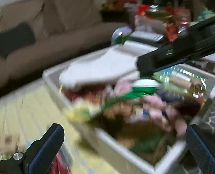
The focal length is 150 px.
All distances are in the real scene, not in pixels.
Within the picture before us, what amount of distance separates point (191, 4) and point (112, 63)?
1.559 metres

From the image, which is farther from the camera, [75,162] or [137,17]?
[137,17]

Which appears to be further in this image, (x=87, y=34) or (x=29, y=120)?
(x=87, y=34)

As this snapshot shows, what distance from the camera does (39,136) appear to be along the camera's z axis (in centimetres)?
33.6

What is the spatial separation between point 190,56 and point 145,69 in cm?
5.0

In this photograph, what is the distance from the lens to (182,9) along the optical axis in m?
0.594

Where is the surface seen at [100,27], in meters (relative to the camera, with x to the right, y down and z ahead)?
(-0.085, -0.605, 1.414)

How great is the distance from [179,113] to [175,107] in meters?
0.016

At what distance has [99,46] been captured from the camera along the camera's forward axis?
127.7cm

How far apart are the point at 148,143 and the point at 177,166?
0.113 metres

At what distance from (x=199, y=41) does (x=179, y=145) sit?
0.468 ft

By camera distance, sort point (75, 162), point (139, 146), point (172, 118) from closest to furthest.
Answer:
point (139, 146) < point (172, 118) < point (75, 162)

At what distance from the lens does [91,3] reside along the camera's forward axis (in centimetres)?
158.5

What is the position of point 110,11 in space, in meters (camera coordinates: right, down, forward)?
(0.012, -0.912, 1.612)

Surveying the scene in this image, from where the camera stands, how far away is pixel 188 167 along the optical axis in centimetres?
22.3

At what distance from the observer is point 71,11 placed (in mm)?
1457

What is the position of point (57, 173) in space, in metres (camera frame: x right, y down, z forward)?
(-0.103, 0.169, 0.239)

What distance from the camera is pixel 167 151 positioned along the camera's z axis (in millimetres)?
180

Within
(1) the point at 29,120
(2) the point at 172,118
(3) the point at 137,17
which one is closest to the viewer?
(2) the point at 172,118

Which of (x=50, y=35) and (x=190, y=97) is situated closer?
(x=190, y=97)

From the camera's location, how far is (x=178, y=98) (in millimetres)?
271

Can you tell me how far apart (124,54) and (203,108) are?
331 millimetres

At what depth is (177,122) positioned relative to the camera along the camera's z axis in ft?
0.768
